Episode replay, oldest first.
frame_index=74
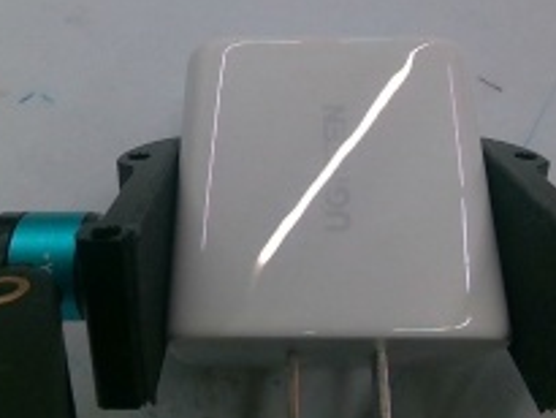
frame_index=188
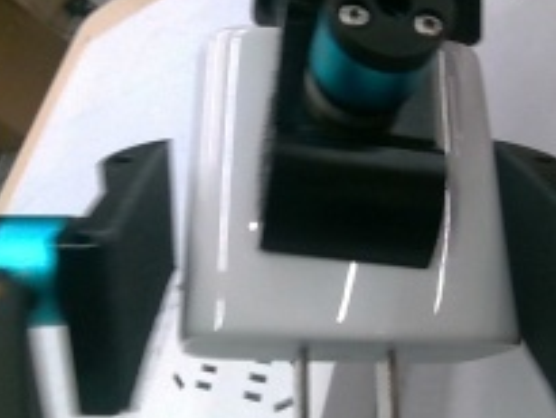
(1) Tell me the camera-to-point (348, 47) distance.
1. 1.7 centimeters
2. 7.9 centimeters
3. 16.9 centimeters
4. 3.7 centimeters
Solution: 2. 7.9 centimeters
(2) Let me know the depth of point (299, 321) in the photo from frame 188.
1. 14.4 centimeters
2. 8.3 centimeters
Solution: 2. 8.3 centimeters
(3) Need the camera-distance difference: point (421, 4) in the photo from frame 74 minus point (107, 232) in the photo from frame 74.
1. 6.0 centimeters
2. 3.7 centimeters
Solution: 1. 6.0 centimeters
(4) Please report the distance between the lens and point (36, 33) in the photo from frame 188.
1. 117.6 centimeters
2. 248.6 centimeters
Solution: 2. 248.6 centimeters
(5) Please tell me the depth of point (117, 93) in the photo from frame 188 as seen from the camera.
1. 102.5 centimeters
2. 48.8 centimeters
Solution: 2. 48.8 centimeters
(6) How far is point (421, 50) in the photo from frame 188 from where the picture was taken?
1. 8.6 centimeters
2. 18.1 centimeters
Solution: 1. 8.6 centimeters
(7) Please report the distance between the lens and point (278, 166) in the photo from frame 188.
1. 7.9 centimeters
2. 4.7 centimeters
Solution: 1. 7.9 centimeters
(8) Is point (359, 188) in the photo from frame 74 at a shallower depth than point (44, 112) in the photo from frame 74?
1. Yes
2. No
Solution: 1. Yes
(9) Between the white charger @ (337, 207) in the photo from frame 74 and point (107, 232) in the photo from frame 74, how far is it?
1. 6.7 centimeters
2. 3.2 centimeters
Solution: 2. 3.2 centimeters
